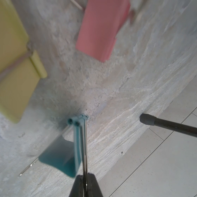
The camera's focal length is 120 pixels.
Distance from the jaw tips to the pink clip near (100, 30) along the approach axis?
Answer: 11 millimeters
